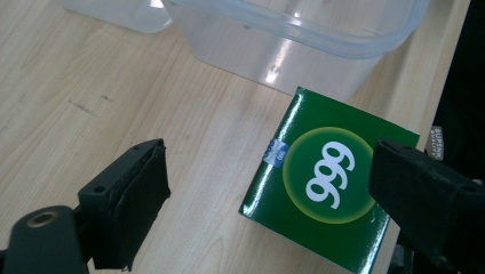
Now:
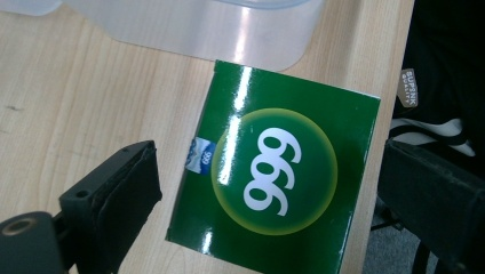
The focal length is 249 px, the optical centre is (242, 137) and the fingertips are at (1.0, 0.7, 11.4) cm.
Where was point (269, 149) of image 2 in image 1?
[330, 157]
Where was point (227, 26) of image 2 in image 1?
[292, 62]
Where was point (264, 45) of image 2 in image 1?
[320, 84]
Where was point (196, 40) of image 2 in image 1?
[264, 69]
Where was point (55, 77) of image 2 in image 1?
[144, 79]
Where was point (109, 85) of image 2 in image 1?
[186, 93]
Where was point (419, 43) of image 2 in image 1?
[448, 106]
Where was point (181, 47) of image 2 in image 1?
[251, 73]
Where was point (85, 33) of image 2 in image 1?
[175, 50]
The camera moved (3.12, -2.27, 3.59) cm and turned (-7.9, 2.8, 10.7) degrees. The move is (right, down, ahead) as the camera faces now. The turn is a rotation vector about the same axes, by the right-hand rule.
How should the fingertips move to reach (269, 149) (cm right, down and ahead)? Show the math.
Match in image 1: (330, 157)
Lens distortion: small
Corrected for the turn = (330, 157) rotated by (7.9, -2.8, -10.7) degrees = (316, 107)
Disparity in x = 316 - 269 = 47 px
Pixels from centre = 316 - 242 = 74 px
Depth = (focal length * move right - pixels from centre * move ahead) / disparity = (249 * 3.12 - 74 * 3.59) / 47 = (776.88 - 265.66) / 47 = 511.22 / 47 = 10.9 cm
Right of the camera = (x - centre x) * depth / focal length = (269 - 242) * 10.9 / 249 = 1.2 cm
Down from the camera = (y - centre y) * depth / focal length = (149 - 137) * 10.9 / 249 = 0.5 cm
From the fingertips = (right, down, depth) - fingertips = (1.2, 0.5, 10.9) - (1.0, 0.7, 11.4) = (0.2, -0.2, -0.5) cm
Between the fingers? yes
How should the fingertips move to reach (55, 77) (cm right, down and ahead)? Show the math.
Match in image 1: (144, 79)
Lens distortion: small
Corrected for the turn = (144, 79) rotated by (7.9, -2.8, -10.7) degrees = (113, 62)
Disparity in x = 113 - 55 = 58 px
Pixels from centre = 113 - 242 = -129 px
Depth = (focal length * move right - pixels from centre * move ahead) / disparity = (249 * 3.12 - (-129) * 3.59) / 58 = (776.88 - (-463.11)) / 58 = 1239.99 / 58 = 21.4 cm
Right of the camera: about -16.3 cm
Down from the camera: about -5.2 cm
From the fingertips = (right, down, depth) - fingertips = (-16.3, -5.2, 21.4) - (1.0, 0.7, 11.4) = (-17.3, -5.9, 10.0) cm
Between the fingers? no
